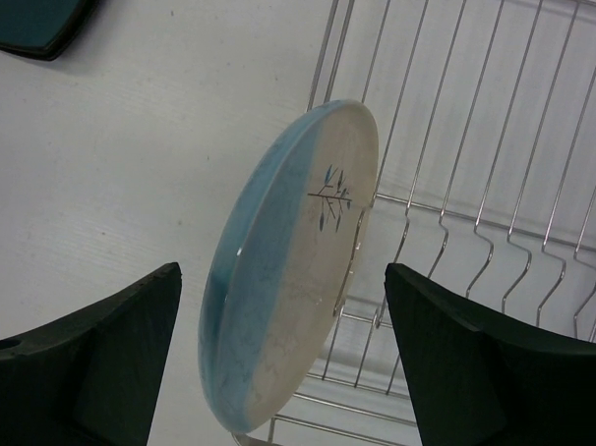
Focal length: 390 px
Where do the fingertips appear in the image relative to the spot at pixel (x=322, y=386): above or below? above
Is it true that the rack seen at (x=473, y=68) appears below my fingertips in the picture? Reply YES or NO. NO
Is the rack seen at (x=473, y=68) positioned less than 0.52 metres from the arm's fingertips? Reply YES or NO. YES
